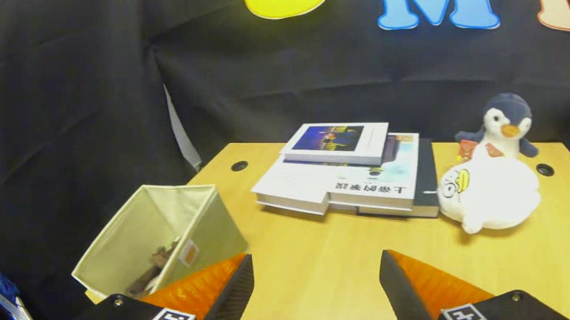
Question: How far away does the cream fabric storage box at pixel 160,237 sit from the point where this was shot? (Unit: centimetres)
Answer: 48.6cm.

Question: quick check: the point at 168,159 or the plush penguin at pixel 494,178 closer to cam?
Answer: The plush penguin at pixel 494,178.

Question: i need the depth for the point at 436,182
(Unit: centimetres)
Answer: 44.3cm.

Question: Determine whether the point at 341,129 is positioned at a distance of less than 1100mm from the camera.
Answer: Yep.

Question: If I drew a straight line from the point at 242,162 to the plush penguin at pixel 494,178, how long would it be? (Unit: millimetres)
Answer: 665mm.

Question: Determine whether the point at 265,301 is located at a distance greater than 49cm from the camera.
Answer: Nope.

